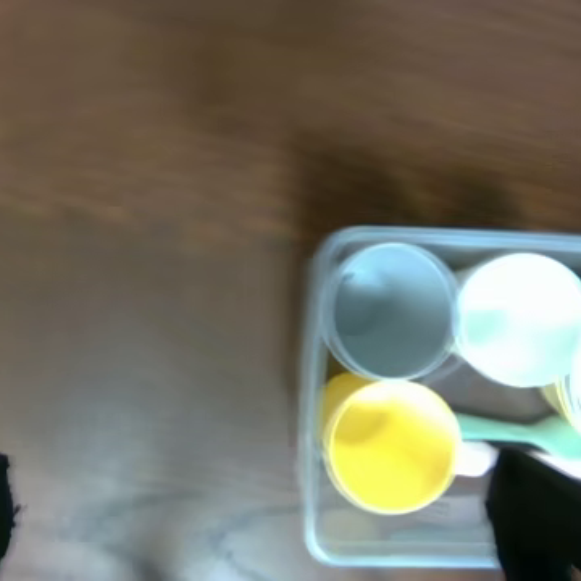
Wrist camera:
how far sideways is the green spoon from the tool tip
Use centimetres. 23.0 cm to the right or so.
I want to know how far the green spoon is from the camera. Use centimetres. About 38.7 cm from the camera.
